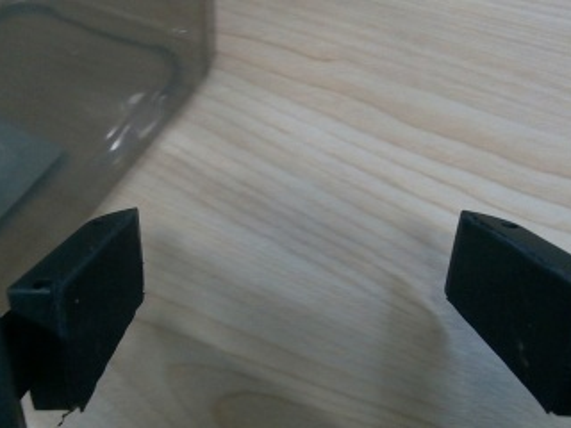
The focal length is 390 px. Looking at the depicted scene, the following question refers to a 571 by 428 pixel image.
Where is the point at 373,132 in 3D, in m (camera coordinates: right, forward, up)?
(0.032, 0.142, 0.029)

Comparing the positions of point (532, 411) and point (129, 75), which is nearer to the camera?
point (532, 411)

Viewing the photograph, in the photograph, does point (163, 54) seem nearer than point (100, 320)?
No

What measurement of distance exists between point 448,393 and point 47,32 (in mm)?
207

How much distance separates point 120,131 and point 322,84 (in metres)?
0.08

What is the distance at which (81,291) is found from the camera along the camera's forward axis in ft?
0.21

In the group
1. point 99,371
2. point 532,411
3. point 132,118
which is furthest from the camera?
point 132,118

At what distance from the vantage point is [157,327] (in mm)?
105

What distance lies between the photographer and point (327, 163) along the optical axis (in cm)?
13.5

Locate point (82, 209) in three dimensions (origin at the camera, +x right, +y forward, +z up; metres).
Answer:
(-0.066, 0.122, 0.001)

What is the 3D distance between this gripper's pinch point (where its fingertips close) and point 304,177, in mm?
27

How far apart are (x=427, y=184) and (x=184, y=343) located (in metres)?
0.09

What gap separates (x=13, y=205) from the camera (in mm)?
121

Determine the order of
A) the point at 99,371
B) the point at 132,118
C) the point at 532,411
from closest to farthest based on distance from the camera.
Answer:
the point at 99,371 → the point at 532,411 → the point at 132,118

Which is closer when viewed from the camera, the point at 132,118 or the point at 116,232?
the point at 116,232

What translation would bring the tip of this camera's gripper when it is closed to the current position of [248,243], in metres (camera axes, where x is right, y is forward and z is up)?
(-0.012, 0.006, -0.003)

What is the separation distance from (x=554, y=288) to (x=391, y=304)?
48 mm

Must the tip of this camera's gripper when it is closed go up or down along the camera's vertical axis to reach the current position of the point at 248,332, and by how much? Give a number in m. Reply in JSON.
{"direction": "down", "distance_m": 0.026}

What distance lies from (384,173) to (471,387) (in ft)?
0.22

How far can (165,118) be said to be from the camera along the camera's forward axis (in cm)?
14.3

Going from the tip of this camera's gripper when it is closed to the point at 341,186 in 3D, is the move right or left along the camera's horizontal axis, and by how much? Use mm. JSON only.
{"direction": "right", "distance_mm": 18}

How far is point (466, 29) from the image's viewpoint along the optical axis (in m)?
0.17

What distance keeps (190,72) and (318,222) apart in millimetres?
85

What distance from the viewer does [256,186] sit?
0.13 m

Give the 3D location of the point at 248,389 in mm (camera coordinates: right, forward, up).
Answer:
(-9, 98, -45)

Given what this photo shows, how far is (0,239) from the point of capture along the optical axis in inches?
4.52

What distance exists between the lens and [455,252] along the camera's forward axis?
9.1cm
